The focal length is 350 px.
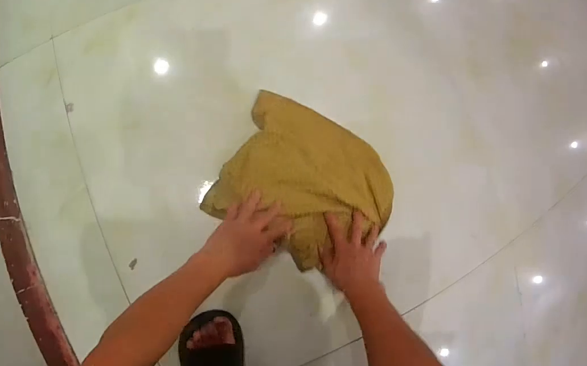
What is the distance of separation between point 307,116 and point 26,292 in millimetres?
604

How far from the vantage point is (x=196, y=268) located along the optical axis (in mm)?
437

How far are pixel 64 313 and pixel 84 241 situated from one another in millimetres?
154

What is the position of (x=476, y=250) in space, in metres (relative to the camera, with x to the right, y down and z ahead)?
(0.408, 0.148, 0.687)

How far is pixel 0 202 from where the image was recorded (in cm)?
45.4

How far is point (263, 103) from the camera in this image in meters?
0.606

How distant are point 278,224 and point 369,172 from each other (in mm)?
201

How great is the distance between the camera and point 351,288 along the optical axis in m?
0.492

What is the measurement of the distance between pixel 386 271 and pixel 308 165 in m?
0.256

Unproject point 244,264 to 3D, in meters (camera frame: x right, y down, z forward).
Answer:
(-0.070, 0.118, 0.491)

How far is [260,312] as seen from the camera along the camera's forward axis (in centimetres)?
59.3

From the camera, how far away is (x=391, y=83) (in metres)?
0.697

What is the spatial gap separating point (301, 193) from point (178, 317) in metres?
0.312

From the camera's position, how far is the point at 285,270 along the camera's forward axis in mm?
608

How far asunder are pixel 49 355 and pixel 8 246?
0.207 meters

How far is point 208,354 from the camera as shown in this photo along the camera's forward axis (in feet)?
1.771

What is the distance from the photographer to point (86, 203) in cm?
54.5

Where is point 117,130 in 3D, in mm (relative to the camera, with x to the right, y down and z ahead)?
(-312, -93, 562)
